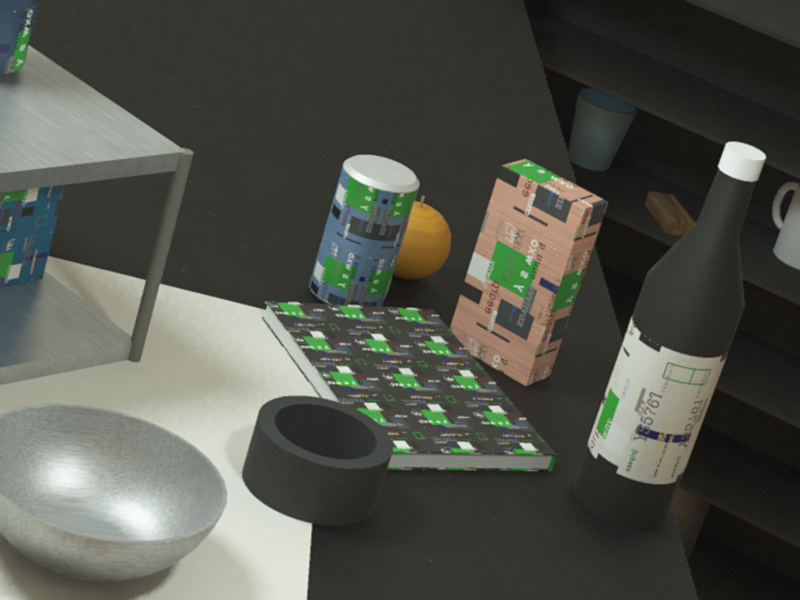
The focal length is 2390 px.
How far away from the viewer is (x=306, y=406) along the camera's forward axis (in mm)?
1746

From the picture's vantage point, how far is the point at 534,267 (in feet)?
6.424

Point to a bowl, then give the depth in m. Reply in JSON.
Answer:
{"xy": [103, 492], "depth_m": 1.625}

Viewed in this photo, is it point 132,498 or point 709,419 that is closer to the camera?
point 132,498

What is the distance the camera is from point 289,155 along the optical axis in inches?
90.76

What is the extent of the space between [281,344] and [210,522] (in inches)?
16.12

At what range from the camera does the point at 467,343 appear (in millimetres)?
2012

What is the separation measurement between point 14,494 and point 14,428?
0.044 metres

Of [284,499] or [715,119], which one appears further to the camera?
[715,119]

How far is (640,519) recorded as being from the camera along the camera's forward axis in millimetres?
1814

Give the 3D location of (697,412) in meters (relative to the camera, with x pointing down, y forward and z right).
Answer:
(0.084, 1.786, 0.222)

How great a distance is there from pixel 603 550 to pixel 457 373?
232 mm

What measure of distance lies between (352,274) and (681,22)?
1.317 m

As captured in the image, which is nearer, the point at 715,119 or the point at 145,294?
the point at 145,294

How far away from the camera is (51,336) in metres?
1.802

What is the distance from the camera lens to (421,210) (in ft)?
6.866

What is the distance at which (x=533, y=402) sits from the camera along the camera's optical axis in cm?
196.4

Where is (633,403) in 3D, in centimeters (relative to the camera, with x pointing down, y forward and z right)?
(7.7, 178.0, 17.4)
